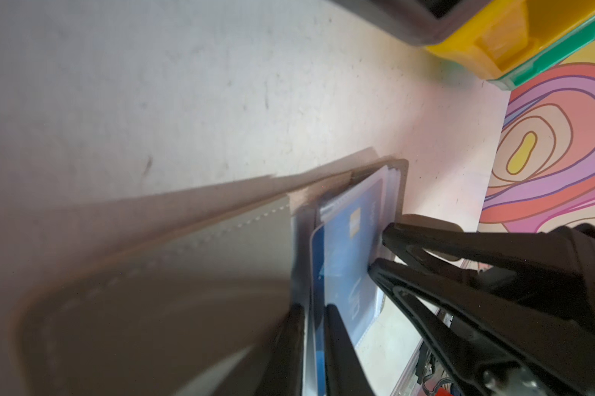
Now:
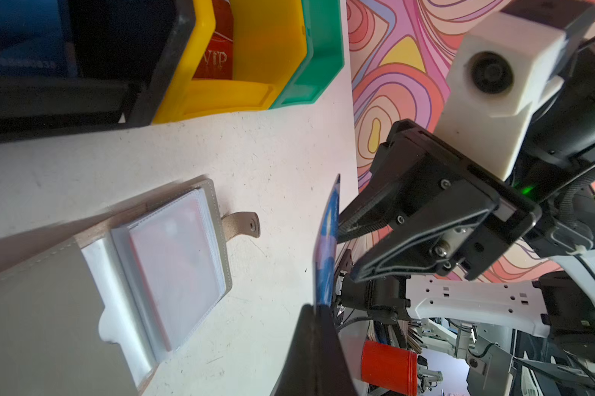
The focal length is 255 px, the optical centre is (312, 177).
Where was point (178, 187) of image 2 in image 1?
[378, 162]
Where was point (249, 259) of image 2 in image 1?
hidden
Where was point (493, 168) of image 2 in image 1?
out of view
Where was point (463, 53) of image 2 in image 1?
out of view
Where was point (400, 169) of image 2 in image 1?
moved
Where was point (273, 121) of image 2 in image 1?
[459, 103]
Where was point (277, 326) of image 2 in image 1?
[392, 359]
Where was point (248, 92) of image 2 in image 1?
[513, 40]
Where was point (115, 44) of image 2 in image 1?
out of view
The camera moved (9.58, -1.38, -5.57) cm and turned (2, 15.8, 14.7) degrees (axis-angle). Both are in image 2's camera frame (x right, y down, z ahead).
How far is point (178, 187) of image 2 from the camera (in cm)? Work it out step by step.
Match in image 1: (378, 162)
Lens distortion: small
Without the rotation = (378, 162) rotated by (-2, -15.8, -14.7) degrees = (302, 164)
Shift in x = 302 - 178 = 124 px
Pixels from centre = 302 - 312 = -10 px
Depth = (focal length * move right - pixels from centre * move ahead) / shift = (255 * 9.58 - (-10) * (-5.57)) / 124 = (2442.9 - 55.7) / 124 = 2387.2 / 124 = 19.3 cm
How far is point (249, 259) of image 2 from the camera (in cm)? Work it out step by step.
Match in image 1: hidden, so can't triangulate
Estimated depth ≈ 27.5 cm
